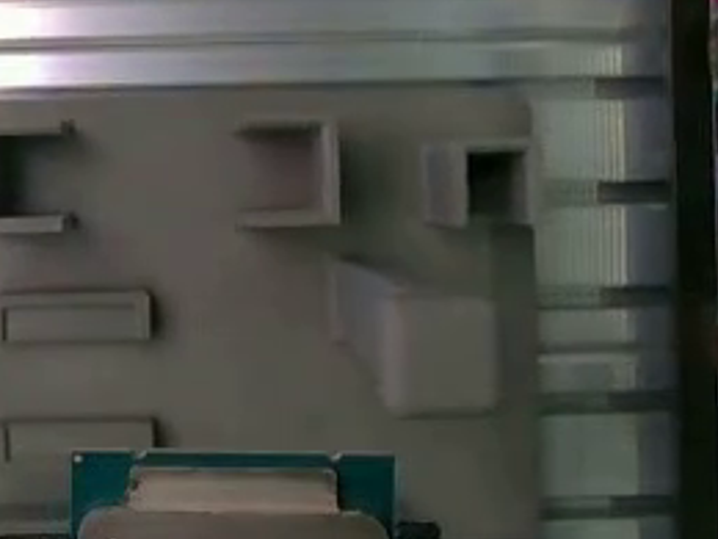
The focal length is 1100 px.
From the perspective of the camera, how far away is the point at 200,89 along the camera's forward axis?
0.408m

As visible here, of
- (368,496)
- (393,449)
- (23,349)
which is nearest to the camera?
(368,496)

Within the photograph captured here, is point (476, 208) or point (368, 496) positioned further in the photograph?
point (476, 208)

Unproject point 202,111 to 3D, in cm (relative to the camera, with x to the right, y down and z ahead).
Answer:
(-5.8, -5.8, 40.2)

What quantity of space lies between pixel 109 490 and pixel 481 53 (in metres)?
0.301

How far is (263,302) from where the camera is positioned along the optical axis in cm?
41.2

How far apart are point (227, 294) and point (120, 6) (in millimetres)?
116

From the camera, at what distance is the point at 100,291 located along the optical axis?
1.292 ft

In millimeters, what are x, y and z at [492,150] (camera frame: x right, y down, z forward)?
(45, -41, 385)

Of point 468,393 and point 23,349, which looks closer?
point 468,393

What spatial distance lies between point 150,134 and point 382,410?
5.28 inches

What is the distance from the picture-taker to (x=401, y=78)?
42.1cm

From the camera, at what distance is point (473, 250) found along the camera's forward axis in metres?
0.425

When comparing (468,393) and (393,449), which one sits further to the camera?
(393,449)

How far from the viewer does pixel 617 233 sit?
44.0 cm

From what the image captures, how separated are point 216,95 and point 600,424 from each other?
0.192 meters

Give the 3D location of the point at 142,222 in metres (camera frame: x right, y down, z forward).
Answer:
(-0.080, -0.017, 0.402)

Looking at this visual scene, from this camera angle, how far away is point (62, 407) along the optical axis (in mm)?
401

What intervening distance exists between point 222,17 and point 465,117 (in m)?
0.098

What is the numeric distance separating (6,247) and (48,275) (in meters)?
0.019

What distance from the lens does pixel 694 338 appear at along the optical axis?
1.412 feet

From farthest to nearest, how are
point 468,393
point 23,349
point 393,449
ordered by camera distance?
point 393,449 → point 23,349 → point 468,393

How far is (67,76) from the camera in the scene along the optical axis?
1.309 feet
